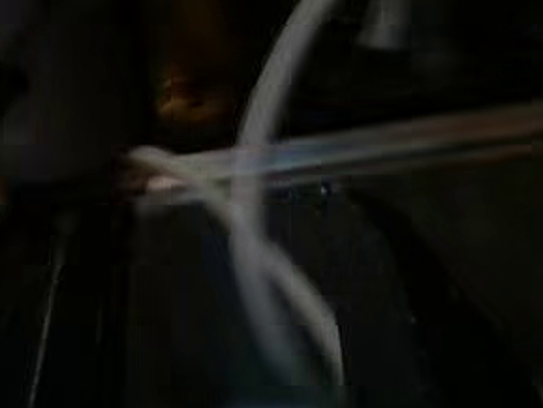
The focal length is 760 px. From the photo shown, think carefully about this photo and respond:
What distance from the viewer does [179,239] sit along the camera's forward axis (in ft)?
1.601

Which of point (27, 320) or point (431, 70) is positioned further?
point (431, 70)

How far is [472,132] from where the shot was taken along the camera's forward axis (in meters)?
0.472

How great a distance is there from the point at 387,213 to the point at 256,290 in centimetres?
25.9

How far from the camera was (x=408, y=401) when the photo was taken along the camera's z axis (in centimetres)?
7.6

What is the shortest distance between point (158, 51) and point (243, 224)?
7.30 inches

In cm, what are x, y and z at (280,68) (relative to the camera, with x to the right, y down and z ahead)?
(0.4, -6.6, 36.2)

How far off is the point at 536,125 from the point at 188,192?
216 millimetres

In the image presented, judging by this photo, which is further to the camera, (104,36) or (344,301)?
(104,36)

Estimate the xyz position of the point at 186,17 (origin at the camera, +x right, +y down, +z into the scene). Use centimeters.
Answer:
(-5.5, -12.2, 47.7)

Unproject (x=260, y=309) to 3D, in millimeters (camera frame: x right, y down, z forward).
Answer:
(-6, 47, 353)

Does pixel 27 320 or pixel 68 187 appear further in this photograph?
pixel 68 187

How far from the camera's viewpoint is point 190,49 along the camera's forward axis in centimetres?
48.9

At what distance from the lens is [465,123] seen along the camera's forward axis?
47.4cm

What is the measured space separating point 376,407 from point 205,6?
16.70 inches

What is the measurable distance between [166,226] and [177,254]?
0.020 meters

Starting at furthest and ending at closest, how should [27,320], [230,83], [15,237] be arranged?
[230,83]
[15,237]
[27,320]

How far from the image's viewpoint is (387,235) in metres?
0.091

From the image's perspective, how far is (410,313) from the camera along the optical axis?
80mm

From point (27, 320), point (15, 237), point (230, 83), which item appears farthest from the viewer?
point (230, 83)

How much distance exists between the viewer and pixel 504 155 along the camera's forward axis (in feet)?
1.535

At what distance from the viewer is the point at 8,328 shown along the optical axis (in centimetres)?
7.6

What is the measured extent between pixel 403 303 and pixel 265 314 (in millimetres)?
276
